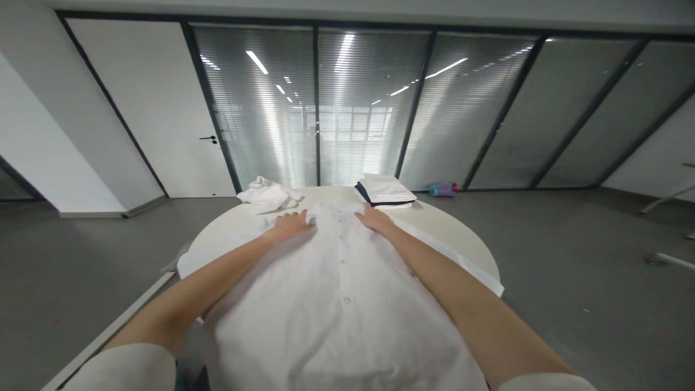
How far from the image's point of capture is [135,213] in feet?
6.55

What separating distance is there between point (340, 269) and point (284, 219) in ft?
0.66

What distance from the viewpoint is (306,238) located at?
451 millimetres

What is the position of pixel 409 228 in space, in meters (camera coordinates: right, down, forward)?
(0.176, 0.125, 0.537)

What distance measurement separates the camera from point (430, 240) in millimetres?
476

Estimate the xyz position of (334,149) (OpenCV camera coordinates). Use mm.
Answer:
(-432, -1913, 5667)

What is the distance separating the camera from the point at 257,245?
341 mm

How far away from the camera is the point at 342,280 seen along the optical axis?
0.34m

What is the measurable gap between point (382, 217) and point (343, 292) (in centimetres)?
24.8

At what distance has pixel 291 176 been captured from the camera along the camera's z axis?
215.92 inches

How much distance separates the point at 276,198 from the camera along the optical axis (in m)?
0.61

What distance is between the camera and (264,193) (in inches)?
24.15

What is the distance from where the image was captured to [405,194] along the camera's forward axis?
668 mm

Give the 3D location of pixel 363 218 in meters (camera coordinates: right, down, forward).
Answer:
(0.044, 0.086, 0.520)
